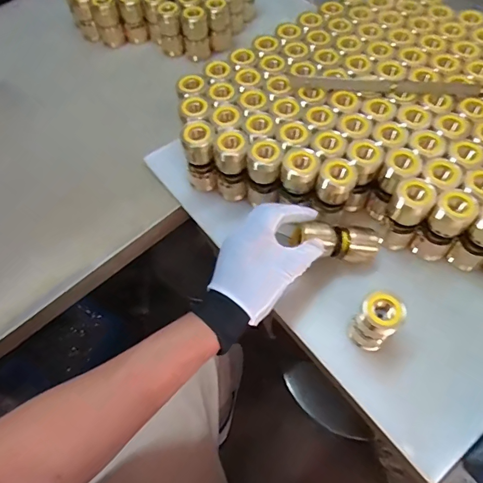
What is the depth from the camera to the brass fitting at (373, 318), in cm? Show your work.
Opposite edges: (394, 295), (359, 347)
Real size across the view ≈ 6.3 cm
Size in pixels = √((394 − 359)² + (347 − 295)²) = 63 px
Focal length ≈ 410 px
Distance from the camera = focal length × real size ÷ size in pixels = 410 × 6.3 ÷ 63 = 41.0 cm
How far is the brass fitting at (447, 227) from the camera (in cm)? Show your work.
Opposite edges: (466, 193), (424, 259)
Real size across the view ≈ 8.8 cm
Size in pixels = √((466 − 424)² + (259 − 193)²) = 78 px
Distance from the camera = focal length × real size ÷ size in pixels = 410 × 8.8 ÷ 78 = 46.3 cm
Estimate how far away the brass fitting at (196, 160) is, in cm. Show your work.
Opposite edges: (195, 120), (203, 192)
Real size across the view ≈ 9.1 cm
Size in pixels = √((203 − 195)² + (192 − 120)²) = 72 px
Distance from the camera = focal length × real size ÷ size in pixels = 410 × 9.1 ÷ 72 = 51.8 cm
